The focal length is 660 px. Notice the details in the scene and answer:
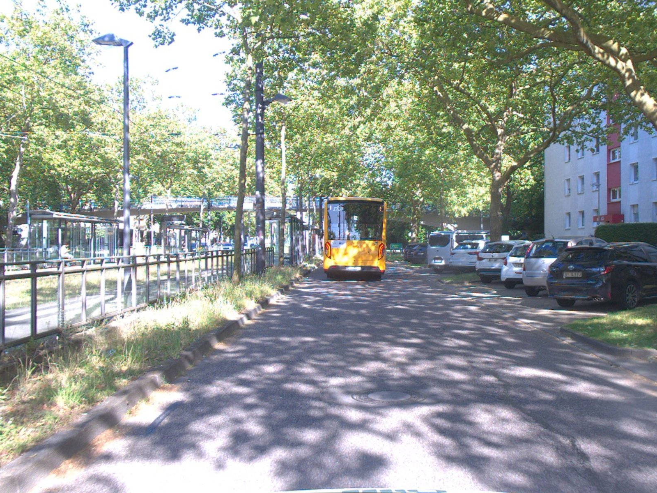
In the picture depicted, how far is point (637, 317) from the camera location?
11431 millimetres

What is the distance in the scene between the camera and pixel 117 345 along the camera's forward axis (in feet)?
26.8

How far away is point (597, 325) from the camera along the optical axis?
34.9 ft

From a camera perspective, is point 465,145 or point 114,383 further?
point 465,145

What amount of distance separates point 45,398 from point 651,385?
19.7ft

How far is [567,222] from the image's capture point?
5672cm

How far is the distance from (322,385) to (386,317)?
6519mm

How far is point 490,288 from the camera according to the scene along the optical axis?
2125 centimetres

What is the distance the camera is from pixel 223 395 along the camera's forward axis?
6770 mm

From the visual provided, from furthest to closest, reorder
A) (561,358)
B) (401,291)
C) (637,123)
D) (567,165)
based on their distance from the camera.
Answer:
(567,165) → (637,123) → (401,291) → (561,358)

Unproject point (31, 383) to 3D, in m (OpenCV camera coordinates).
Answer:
(-2.78, 1.23, 6.36)

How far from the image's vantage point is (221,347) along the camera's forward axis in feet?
31.3

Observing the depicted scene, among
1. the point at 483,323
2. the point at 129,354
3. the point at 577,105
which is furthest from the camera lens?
the point at 577,105

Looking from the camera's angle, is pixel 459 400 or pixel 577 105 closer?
pixel 459 400

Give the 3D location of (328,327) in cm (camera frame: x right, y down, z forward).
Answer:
(0, 137, 1186)

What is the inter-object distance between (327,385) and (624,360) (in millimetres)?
4035

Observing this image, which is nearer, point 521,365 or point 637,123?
point 521,365

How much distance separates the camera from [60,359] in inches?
292

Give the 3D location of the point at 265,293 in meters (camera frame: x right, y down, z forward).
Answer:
(-1.57, 1.11, 16.80)

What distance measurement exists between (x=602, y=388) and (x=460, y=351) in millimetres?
2623

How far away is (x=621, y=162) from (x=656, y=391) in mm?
44879

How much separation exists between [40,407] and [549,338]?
7716 millimetres

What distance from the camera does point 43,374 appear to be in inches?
268
